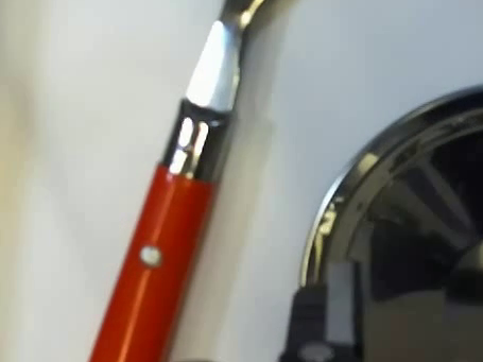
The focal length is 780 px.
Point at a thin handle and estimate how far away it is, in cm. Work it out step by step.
Location: (156, 270)
Endpoints: (102, 326), (167, 348)
Size in the image = √((167 − 102)² + (348 − 326)²) = 69 px
Real size ≈ 1.6 cm
Depth = focal length × real size / size in the image = 780 × 1.6 / 69 = 18.1 cm
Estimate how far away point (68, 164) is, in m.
0.18
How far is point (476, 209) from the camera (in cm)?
17.5
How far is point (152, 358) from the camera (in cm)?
18.1
